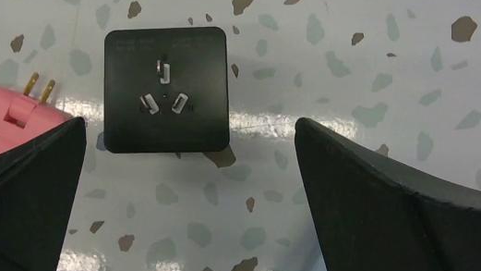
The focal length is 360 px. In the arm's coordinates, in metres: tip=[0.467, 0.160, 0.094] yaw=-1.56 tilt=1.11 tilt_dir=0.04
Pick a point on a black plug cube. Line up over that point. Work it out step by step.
Black plug cube: pixel (165, 92)
Spot straight below the gripper: (192, 132)
Gap right in the image ≈ -0.013 m
Gap up in the image ≈ 0.019 m
Image right, in the arm's axes = (cos(yaw), sin(yaw)) = (cos(-1.56), sin(-1.56)) = (0.011, -1.000)
Image up, in the arm's axes = (-sin(yaw), cos(yaw)) = (1.000, 0.011)
Move = gap right · image right + gap up · image up = -0.013 · (0.011, -1.000) + 0.019 · (1.000, 0.011) = (0.019, 0.013) m
Goal = tip + move = (0.467, 0.160) + (0.019, 0.013) = (0.486, 0.173) m
Distance to move = √(0.019² + 0.013²) = 0.023 m
Lined up to begin with (within 0.02 m)? 0.023 ≥ 0.02, so no
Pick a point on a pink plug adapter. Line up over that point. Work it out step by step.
Pink plug adapter: pixel (2, 118)
Spot straight below the gripper: (192, 132)
Gap right in the image ≈ -0.120 m
Gap up in the image ≈ 0.013 m
Image right, in the arm's axes = (cos(yaw), sin(yaw)) = (cos(-1.56), sin(-1.56)) = (0.011, -1.000)
Image up, in the arm's axes = (-sin(yaw), cos(yaw)) = (1.000, 0.011)
Move = gap right · image right + gap up · image up = -0.120 · (0.011, -1.000) + 0.013 · (1.000, 0.011) = (0.012, 0.120) m
Goal = tip + move = (0.467, 0.160) + (0.012, 0.120) = (0.479, 0.280) m
Distance to move = √(0.012² + 0.120²) = 0.121 m
Lined up to begin with (within 0.02 m)? 0.121 ≥ 0.02, so no
